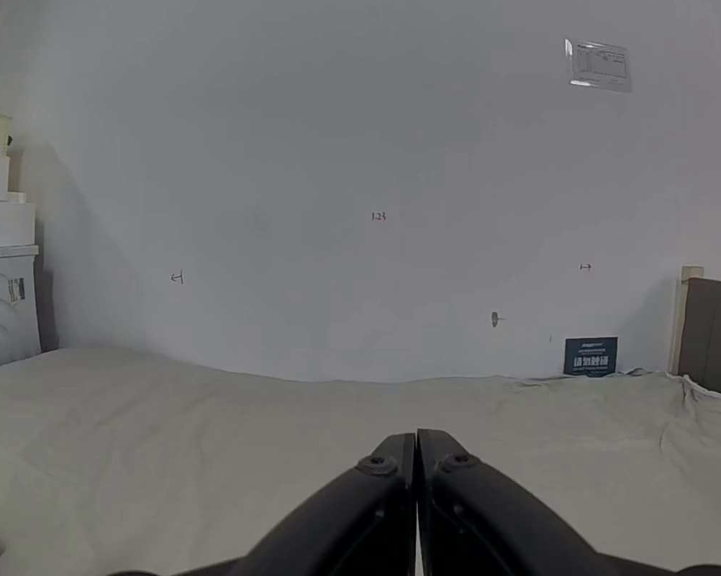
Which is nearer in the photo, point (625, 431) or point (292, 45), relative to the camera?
point (625, 431)

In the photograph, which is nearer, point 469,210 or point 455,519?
point 455,519

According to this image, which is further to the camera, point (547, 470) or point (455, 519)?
point (547, 470)

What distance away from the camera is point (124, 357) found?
3.888 feet

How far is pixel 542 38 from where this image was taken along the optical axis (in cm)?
98.9

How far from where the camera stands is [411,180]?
1.10m

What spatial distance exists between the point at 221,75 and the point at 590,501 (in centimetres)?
140.9

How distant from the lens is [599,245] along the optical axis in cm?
104.5

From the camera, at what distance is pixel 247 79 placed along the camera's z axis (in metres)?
1.12

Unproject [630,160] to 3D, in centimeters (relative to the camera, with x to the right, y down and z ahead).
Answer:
(80.1, -37.7, 99.9)

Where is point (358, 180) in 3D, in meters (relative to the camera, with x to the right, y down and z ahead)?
(-0.009, -0.300, 1.116)

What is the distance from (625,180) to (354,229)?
2.698ft

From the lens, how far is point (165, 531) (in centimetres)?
46.3

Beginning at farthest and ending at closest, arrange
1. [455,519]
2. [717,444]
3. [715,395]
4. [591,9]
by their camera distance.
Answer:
1. [591,9]
2. [715,395]
3. [717,444]
4. [455,519]

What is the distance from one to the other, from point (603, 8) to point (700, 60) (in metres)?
0.40

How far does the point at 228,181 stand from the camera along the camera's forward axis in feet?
3.83

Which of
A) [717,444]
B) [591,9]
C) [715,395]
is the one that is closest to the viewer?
[717,444]

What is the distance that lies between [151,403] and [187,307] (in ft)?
1.36

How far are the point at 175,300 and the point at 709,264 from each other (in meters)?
1.73

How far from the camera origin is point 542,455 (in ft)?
2.15

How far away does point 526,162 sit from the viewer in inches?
41.26

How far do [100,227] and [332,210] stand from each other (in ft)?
2.77

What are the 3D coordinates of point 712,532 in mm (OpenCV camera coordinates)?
(454, 352, 347)
